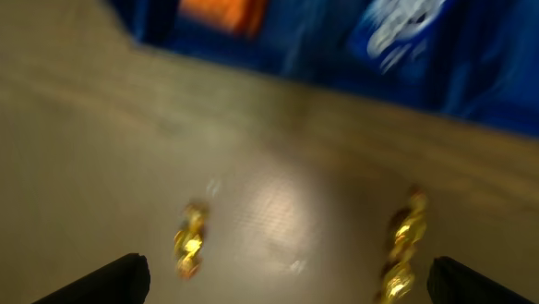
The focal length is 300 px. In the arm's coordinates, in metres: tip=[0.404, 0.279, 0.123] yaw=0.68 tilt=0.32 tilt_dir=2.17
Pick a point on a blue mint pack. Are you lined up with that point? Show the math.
Blue mint pack: at (398, 23)
Where the gripper would land: (288, 172)
Offset right in the image: about 0.061 m
Offset up in the image: about 0.097 m
Image right, in the arm's axes = (cos(yaw), sin(yaw)) = (cos(0.68), sin(0.68)) = (0.778, 0.629)
Image up, in the arm's axes = (-sin(yaw), cos(yaw)) = (-0.629, 0.778)
Move = offset right * image right + offset up * image up = 0.061 * (0.778, 0.629) + 0.097 * (-0.629, 0.778) = (-0.014, 0.114) m
Target = tip + move = (0.404, 0.279) + (-0.014, 0.114) = (0.390, 0.393) m
Distance to move = sqrt((-0.014)^2 + 0.114^2) = 0.115 m
Lined up (within 0.02 m)? 0.115 >= 0.02, so no
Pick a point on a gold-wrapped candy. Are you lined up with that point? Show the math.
Gold-wrapped candy: at (188, 239)
Where the gripper would land: (288, 172)
Offset right in the image: about -0.078 m
Offset up in the image: about -0.057 m
Image right, in the arm's axes = (cos(yaw), sin(yaw)) = (cos(0.68), sin(0.68)) = (0.778, 0.629)
Image up, in the arm's axes = (-sin(yaw), cos(yaw)) = (-0.629, 0.778)
Move = offset right * image right + offset up * image up = -0.078 * (0.778, 0.629) + (-0.057) * (-0.629, 0.778) = (-0.025, -0.093) m
Target = tip + move = (0.404, 0.279) + (-0.025, -0.093) = (0.379, 0.186) m
Distance to move = sqrt((-0.025)^2 + (-0.093)^2) = 0.096 m
Lined up (within 0.02 m)? 0.096 >= 0.02, so no
